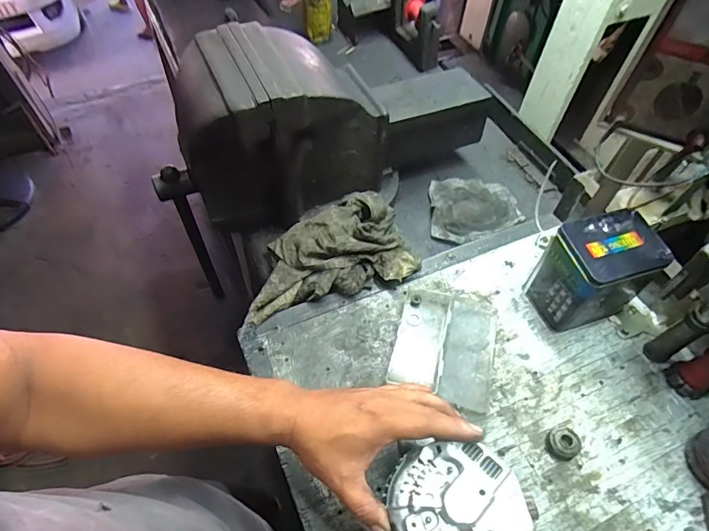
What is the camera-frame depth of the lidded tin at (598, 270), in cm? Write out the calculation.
Edge pixels: (539, 314), (644, 219)
Physical size across the line of sight ≈ 19.9 cm
Size in the image = √((644 − 539)² + (314 − 219)²) = 142 px
Focal length ≈ 430 px
Depth = focal length × physical size ÷ size in the image = 430 × 19.9 ÷ 142 = 60.3 cm
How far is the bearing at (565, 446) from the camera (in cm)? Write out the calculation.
Edge pixels: (545, 444), (581, 444)
Physical size across the line of sight ≈ 4.5 cm
Size in the image = 581 − 545 = 36 px
Depth = focal length × physical size ÷ size in the image = 430 × 4.5 ÷ 36 = 53.8 cm
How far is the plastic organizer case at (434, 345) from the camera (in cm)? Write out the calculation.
Edge pixels: (475, 295), (449, 402)
Physical size across the line of sight ≈ 15.7 cm
Size in the image = √((475 − 449)² + (402 − 295)²) = 110 px
Depth = focal length × physical size ÷ size in the image = 430 × 15.7 ÷ 110 = 61.4 cm
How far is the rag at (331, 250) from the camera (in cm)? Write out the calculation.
Edge pixels: (245, 318), (421, 266)
Physical size across the line of sight ≈ 28.4 cm
Size in the image = √((421 − 245)² + (318 − 266)²) = 184 px
Depth = focal length × physical size ÷ size in the image = 430 × 28.4 ÷ 184 = 66.4 cm
